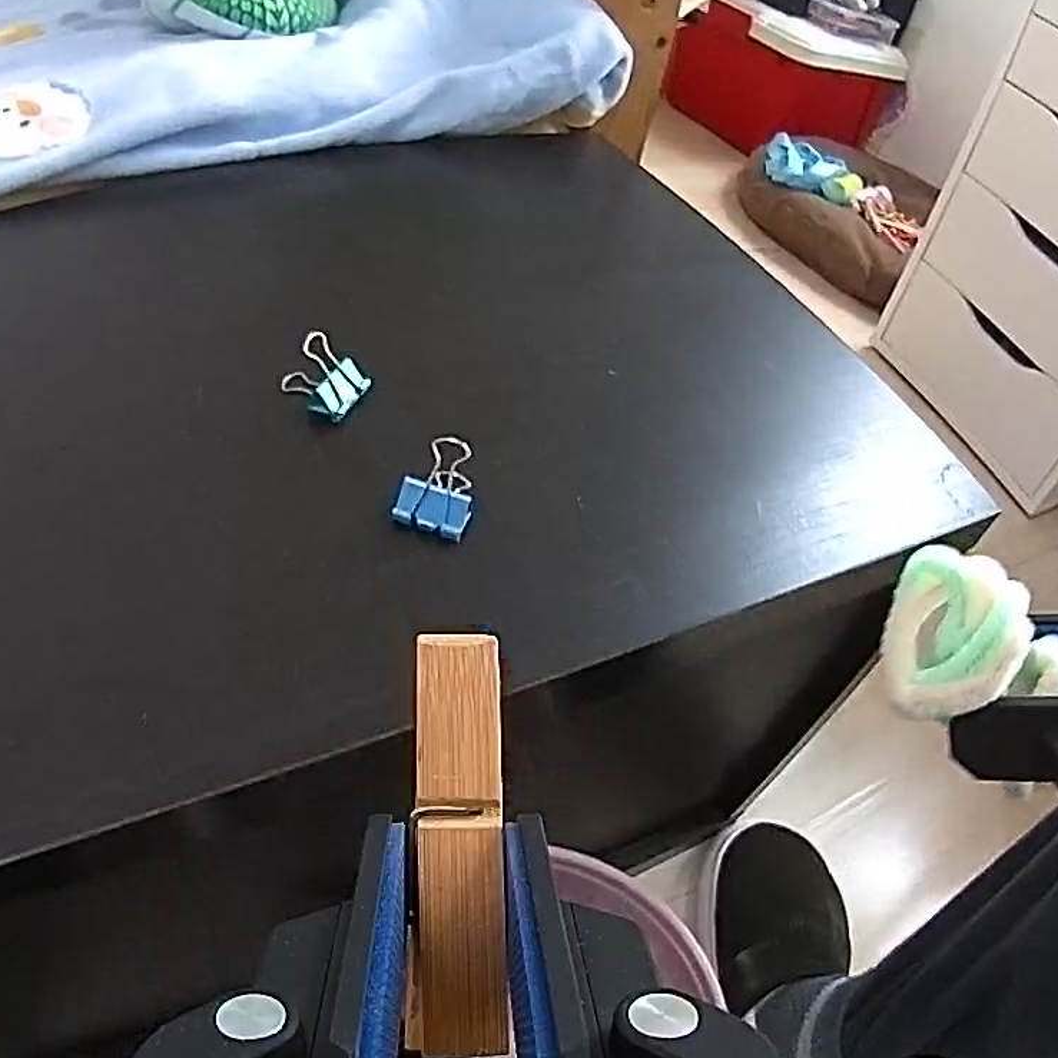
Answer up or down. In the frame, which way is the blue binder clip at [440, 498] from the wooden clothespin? Up
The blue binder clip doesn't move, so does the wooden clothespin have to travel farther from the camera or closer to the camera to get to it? Farther
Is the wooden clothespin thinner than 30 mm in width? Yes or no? Yes
